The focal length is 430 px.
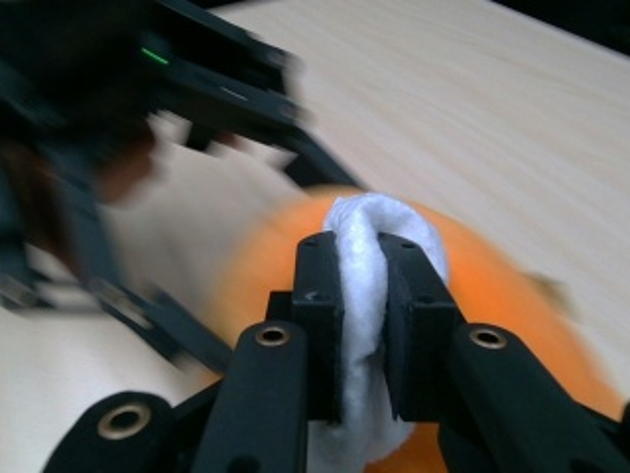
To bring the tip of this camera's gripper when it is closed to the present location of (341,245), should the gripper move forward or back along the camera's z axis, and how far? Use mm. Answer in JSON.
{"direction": "back", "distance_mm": 20}

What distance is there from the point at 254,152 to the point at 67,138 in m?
0.180

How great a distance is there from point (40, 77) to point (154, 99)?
1.36 inches

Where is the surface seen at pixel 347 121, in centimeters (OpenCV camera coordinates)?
(2.6, -9.1, 33.7)

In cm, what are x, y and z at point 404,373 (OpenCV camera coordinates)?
(1.5, 2.4, 7.4)

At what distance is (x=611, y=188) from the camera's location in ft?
0.978

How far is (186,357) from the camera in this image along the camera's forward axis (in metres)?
0.124

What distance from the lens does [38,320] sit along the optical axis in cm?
21.2

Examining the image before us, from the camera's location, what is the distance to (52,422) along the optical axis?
181 mm

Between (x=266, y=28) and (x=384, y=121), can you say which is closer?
(x=384, y=121)

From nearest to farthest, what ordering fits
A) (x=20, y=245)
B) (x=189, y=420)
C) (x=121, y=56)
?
(x=189, y=420), (x=20, y=245), (x=121, y=56)

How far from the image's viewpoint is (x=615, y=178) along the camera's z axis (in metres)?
0.305

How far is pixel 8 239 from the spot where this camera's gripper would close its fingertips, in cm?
9.2

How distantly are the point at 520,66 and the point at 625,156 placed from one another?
0.142m

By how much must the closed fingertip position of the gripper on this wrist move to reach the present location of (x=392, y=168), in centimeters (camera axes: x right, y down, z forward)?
(4.7, -5.4, 18.9)

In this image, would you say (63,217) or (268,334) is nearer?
(268,334)

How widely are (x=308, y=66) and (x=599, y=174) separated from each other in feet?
0.833

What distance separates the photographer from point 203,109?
15.2 centimetres

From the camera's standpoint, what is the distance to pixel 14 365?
196 millimetres

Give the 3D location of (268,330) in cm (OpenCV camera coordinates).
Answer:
(-0.8, 1.5, 7.0)

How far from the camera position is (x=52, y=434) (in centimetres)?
17.8

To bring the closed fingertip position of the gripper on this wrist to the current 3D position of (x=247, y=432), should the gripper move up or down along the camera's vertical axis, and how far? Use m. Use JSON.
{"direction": "down", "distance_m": 0.016}

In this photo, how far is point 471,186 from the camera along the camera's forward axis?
0.960 feet

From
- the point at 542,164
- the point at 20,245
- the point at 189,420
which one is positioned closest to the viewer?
the point at 189,420

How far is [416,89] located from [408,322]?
1.119ft

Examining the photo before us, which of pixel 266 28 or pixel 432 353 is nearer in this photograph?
pixel 432 353
